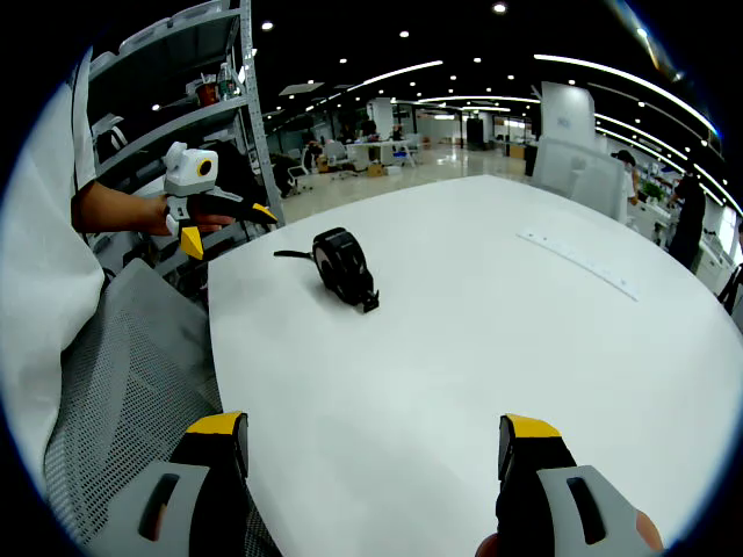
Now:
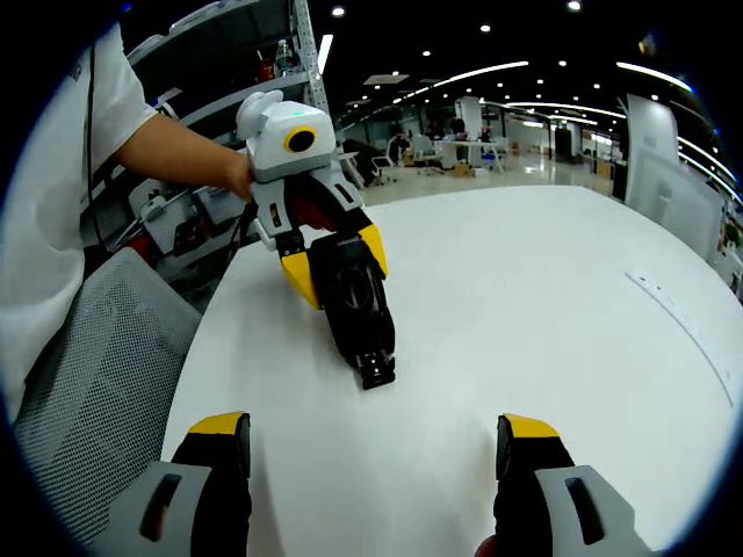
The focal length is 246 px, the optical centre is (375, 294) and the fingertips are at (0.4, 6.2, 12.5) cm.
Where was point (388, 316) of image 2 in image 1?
[369, 276]
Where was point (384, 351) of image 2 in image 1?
[370, 302]
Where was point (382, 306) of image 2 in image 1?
[365, 270]
